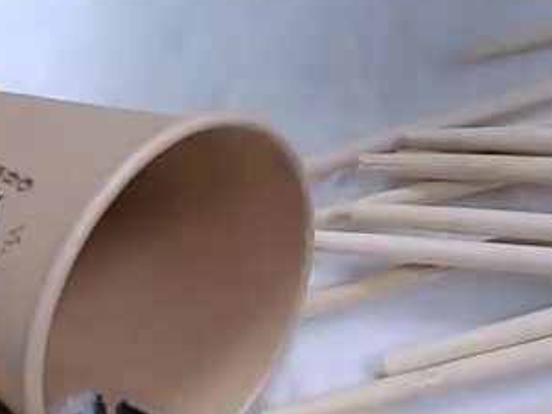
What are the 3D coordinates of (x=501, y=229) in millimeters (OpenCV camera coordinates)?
(49, 5, 194)

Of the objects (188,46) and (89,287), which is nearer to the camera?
(89,287)

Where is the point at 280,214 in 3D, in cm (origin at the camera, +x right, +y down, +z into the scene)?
(0.1, 0.2, 17.3)

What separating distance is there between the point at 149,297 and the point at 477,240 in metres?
0.075

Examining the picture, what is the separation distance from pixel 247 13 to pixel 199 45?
16 millimetres

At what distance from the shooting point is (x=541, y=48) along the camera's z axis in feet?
0.703

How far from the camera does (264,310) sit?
18.2cm

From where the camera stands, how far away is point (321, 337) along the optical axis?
7.59 inches

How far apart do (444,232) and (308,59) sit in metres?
0.061

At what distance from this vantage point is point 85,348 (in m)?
0.189

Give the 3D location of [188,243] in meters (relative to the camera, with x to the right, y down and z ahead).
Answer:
(-0.020, 0.008, 0.189)

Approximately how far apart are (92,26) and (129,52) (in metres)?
0.018

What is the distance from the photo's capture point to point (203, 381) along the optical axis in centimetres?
18.2

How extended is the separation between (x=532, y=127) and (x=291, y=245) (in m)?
0.066

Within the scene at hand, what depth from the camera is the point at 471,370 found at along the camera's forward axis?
182 millimetres

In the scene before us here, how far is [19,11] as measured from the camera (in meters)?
0.261

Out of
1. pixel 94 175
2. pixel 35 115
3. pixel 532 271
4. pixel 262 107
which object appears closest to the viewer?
pixel 94 175

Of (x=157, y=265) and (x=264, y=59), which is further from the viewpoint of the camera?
(x=264, y=59)

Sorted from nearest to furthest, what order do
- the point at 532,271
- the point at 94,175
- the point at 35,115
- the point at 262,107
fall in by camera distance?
the point at 94,175 → the point at 35,115 → the point at 532,271 → the point at 262,107

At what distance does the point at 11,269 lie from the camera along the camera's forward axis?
0.412 feet

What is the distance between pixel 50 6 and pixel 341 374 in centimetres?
14.9

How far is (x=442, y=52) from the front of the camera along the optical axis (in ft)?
0.720

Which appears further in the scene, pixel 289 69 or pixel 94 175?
pixel 289 69
